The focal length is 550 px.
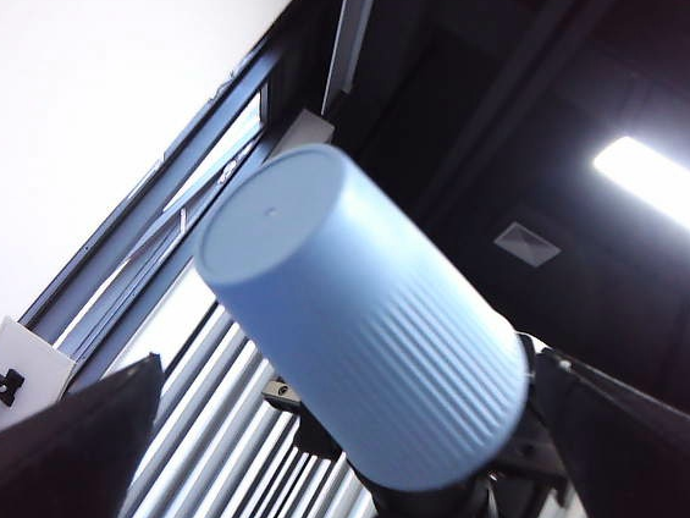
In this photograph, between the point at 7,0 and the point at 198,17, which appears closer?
the point at 7,0

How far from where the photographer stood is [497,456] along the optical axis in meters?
0.197

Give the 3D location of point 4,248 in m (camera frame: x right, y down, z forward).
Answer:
(-0.663, -0.020, 1.090)

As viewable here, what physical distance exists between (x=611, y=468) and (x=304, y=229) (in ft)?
0.302

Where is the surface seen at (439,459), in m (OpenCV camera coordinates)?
(0.028, 0.061, 0.168)

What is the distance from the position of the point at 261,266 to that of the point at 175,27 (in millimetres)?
1226

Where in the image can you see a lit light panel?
(671, 187)

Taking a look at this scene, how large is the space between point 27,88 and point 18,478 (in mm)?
1039

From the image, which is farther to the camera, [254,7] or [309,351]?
[254,7]

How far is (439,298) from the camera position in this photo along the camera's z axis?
16.6 cm

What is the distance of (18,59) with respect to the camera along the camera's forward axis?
0.896 metres

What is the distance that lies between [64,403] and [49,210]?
1196mm

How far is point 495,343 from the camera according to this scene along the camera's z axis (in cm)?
17.4

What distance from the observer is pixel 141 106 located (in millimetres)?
1251

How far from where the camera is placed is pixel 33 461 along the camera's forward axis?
86 millimetres

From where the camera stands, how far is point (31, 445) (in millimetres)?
88

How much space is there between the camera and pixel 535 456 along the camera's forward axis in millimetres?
204

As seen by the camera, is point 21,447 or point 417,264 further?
point 417,264
